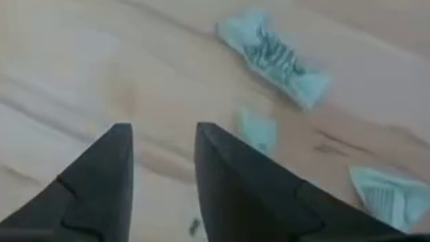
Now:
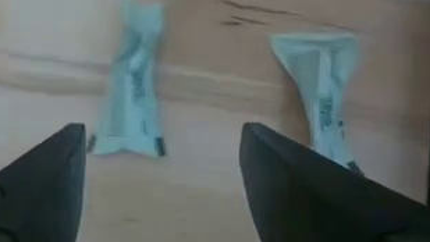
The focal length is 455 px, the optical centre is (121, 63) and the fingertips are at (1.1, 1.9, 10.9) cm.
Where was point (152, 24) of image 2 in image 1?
[260, 136]
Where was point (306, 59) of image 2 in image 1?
[380, 194]
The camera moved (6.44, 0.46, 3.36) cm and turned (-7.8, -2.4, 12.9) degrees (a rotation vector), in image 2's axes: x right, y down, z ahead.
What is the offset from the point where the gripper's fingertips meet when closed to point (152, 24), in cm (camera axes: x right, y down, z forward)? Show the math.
In image 1: (260, 136)
Lens distortion: small
Without the rotation = (260, 136) rotated by (7.8, 2.4, -12.9) degrees = (286, 39)
Parallax in x = 286 - 152 = 134 px
Pixels from centre = 286 - 121 = 165 px
Depth = (focal length * move right - pixels from centre * move ahead) / parallax = (455 * 6.44 - 165 * 3.36) / 134 = (2930.2 - 554.4) / 134 = 2375.8 / 134 = 17.7 cm
Right of the camera = (x - centre x) * depth / focal length = (152 - 121) * 17.7 / 455 = 1.2 cm
Down from the camera = (y - centre y) * depth / focal length = (24 - 63) * 17.7 / 455 = -1.5 cm
From the fingertips = (right, down, depth) - fingertips = (1.2, -1.5, 17.7) - (1.1, 1.9, 10.9) = (0.1, -3.4, 6.8) cm
Between the fingers? no
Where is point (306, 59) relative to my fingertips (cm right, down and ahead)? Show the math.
In image 1: (380, 194)
Lens distortion: small
Without the rotation = (380, 194) rotated by (7.8, 2.4, -12.9) degrees = (416, 69)
Parallax in x = 416 - 306 = 110 px
Pixels from centre = 416 - 121 = 295 px
Depth = (focal length * move right - pixels from centre * move ahead) / parallax = (455 * 6.44 - 295 * 3.36) / 110 = (2930.2 - 991.2) / 110 = 1939 / 110 = 17.6 cm
Right of the camera = (x - centre x) * depth / focal length = (306 - 121) * 17.6 / 455 = 7.2 cm
Down from the camera = (y - centre y) * depth / focal length = (59 - 63) * 17.6 / 455 = -0.2 cm
From the fingertips = (right, down, depth) - fingertips = (7.2, -0.2, 17.6) - (1.1, 1.9, 10.9) = (6.1, -2.1, 6.7) cm
Between the fingers? no
